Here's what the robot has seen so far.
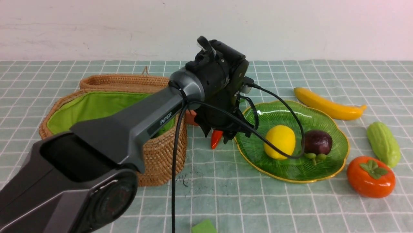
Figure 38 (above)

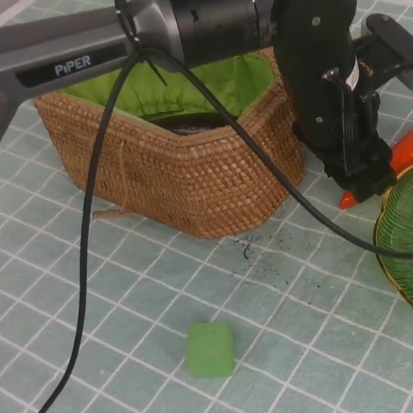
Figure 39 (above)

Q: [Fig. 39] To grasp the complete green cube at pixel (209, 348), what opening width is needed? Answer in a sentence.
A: The physical width of the complete green cube at pixel (209, 348) comes out to 1.6 inches.
